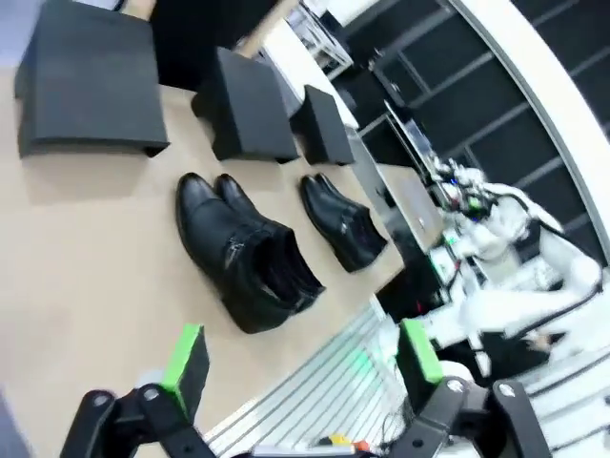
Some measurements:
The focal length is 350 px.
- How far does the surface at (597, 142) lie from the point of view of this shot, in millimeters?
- approximately 2983 mm
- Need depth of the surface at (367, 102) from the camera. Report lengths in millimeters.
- approximately 4982 mm
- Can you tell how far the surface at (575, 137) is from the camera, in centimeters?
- approximately 313.7 cm
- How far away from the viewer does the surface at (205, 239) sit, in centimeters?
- approximately 47.9 cm
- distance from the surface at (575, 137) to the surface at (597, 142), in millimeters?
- approximately 317 mm
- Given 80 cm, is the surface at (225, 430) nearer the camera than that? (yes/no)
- yes
